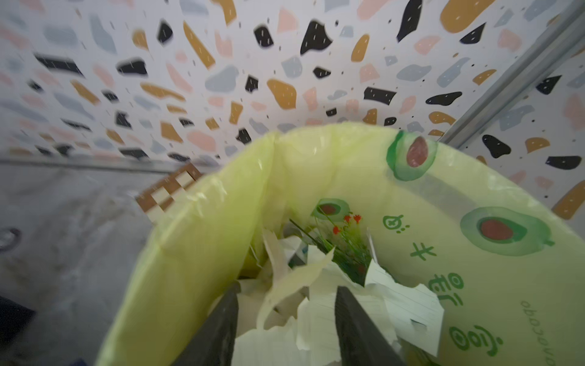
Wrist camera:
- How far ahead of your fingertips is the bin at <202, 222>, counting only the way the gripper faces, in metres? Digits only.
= 0.031
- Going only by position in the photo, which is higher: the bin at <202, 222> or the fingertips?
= the bin at <202, 222>
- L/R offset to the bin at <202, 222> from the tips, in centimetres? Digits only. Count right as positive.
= -5.0
